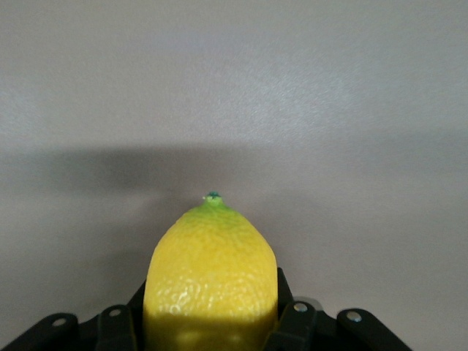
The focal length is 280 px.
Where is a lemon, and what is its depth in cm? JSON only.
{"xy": [210, 299], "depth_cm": 9.8}
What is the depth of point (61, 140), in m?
0.18
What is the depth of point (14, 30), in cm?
16.7
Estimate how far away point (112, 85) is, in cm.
17.4
